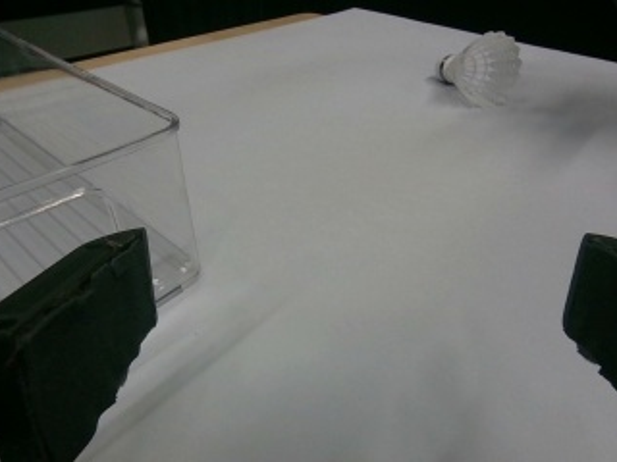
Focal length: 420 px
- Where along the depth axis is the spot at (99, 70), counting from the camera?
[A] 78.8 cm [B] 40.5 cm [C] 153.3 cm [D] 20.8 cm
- [B] 40.5 cm
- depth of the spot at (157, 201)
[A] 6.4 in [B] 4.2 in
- [A] 6.4 in
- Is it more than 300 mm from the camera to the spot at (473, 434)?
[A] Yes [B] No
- [B] No
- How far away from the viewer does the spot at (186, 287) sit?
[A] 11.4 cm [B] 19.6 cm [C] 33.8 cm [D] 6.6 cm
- [B] 19.6 cm
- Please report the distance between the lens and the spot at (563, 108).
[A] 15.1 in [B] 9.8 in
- [A] 15.1 in
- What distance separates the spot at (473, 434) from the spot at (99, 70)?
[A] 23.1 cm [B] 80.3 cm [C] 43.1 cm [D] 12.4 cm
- [C] 43.1 cm
